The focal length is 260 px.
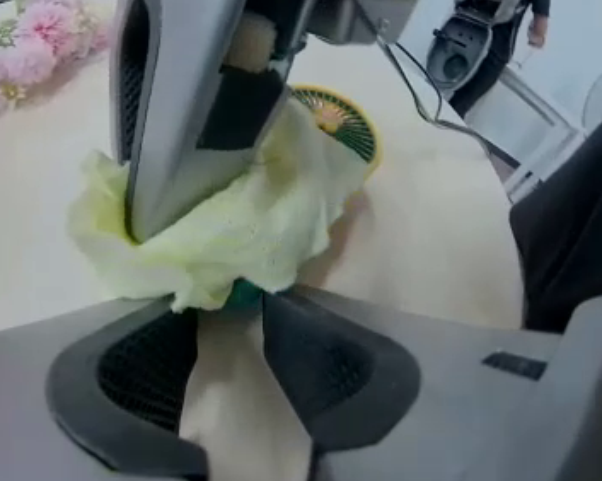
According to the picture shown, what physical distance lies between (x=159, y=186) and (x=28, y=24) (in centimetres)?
23.1

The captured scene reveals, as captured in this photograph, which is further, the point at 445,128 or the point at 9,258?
the point at 445,128

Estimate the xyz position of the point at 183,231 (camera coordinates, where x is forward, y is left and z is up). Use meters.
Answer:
(0.086, 0.041, 0.002)

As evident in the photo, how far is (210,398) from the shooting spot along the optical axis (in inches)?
3.93

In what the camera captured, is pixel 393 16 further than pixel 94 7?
No

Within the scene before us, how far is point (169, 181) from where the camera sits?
74 mm

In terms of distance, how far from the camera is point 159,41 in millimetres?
52

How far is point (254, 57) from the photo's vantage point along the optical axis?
6.0 cm

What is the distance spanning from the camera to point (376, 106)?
275 millimetres

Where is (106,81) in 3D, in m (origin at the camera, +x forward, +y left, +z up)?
(0.156, 0.170, 0.136)

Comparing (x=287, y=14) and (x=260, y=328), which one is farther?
(x=260, y=328)

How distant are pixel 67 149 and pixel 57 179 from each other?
2.8cm

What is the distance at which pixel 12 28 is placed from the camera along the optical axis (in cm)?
8.0

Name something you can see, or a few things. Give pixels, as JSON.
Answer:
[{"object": "fan", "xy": [236, 292]}]

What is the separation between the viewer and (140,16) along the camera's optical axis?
0.210ft

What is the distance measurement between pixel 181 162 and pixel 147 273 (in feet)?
0.121

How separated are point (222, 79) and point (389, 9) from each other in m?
0.098

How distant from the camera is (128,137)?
0.290ft
